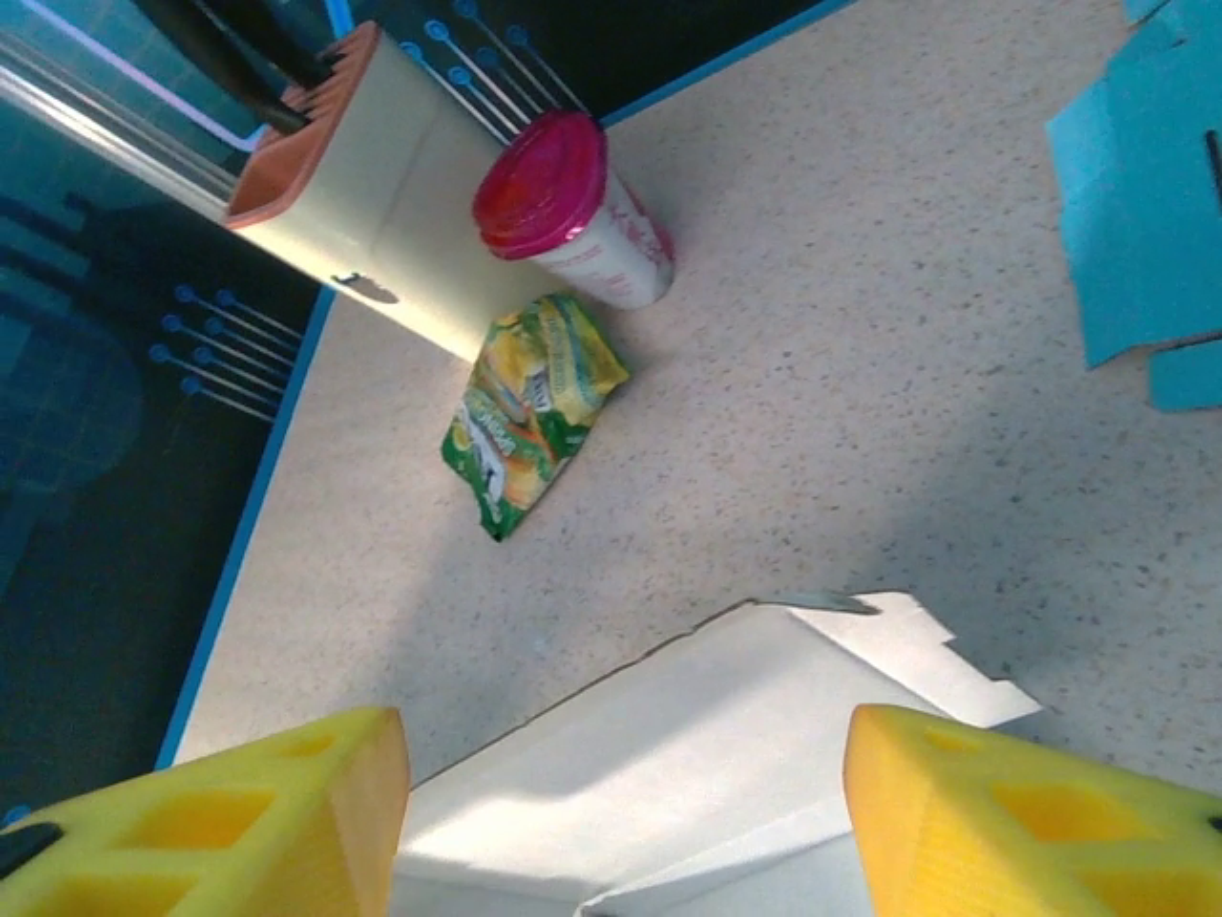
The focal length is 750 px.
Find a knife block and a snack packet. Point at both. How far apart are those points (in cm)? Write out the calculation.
Knife block: at (358, 199), depth ≈ 42.7 cm
Snack packet: at (545, 373), depth ≈ 45.3 cm
Difference across the image ≈ 14.3 cm
Depth difference = 45.3 - 42.7 = 2.6 cm
Straight-line distance = √(difference across the image² + depth difference²) = √(14.3² + 2.6²) = 14.5 cm
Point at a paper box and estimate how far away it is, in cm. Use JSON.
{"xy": [676, 791], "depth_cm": 24.0}
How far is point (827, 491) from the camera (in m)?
0.358
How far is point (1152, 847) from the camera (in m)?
0.059
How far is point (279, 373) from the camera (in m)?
0.878
